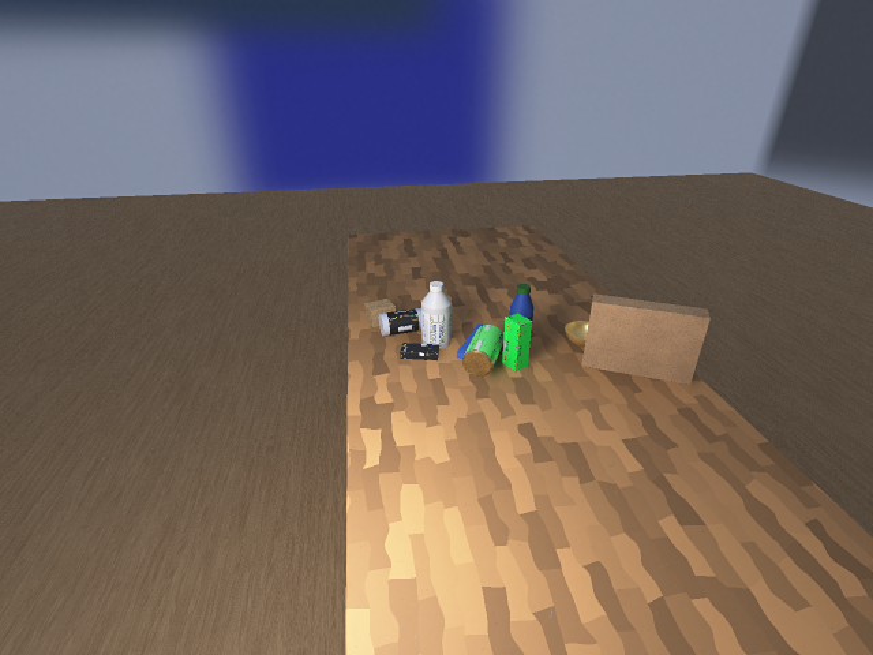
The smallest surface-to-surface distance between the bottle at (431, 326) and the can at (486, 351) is 59 millimetres.
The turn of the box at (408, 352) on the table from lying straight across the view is 6 deg.
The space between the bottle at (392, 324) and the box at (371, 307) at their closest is 17 millimetres.
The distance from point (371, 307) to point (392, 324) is 93 millimetres.
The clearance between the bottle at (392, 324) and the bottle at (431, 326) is 13 millimetres.
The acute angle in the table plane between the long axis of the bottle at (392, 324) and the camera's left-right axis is 18 deg.
